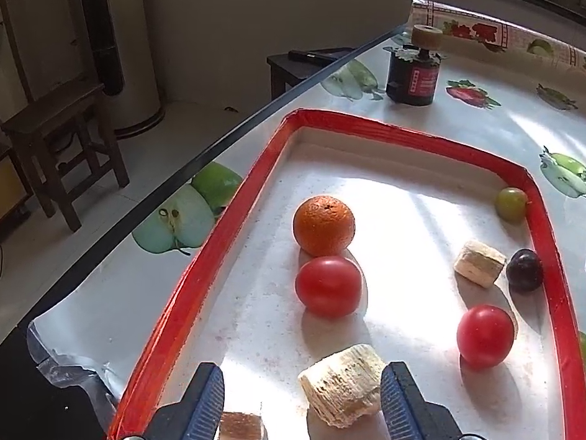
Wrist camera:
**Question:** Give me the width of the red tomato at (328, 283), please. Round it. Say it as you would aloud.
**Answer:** Three centimetres

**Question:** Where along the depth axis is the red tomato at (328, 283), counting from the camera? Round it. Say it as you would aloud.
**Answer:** Nineteen centimetres

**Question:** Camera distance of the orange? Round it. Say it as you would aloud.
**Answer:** Twenty-one centimetres

